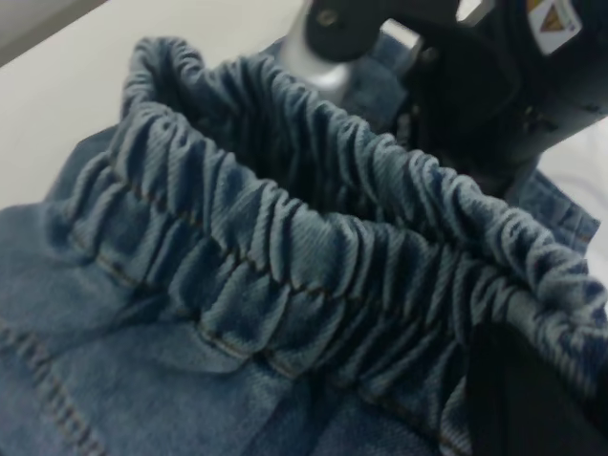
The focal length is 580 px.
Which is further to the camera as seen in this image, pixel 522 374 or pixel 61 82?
pixel 61 82

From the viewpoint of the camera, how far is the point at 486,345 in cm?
10.8

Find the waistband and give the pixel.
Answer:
(314, 258)

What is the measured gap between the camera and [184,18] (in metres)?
0.35

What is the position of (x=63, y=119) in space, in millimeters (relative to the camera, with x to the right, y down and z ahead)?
(-129, -59, 320)

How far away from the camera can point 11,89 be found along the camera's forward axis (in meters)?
0.32

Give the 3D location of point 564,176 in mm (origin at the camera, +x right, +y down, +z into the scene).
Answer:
(163, -32, 368)

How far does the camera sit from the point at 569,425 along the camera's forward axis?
0.08 m

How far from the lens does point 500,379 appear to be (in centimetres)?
9.6

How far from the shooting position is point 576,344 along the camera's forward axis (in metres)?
0.10

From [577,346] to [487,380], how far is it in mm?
19

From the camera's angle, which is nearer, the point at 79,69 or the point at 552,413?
the point at 552,413

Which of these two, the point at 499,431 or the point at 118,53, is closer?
the point at 499,431

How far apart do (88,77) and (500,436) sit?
1.014 feet

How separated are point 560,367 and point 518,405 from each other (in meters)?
0.02

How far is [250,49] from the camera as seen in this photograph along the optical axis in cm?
35.0

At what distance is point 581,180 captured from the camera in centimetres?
36.9

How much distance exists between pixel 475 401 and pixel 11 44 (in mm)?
334
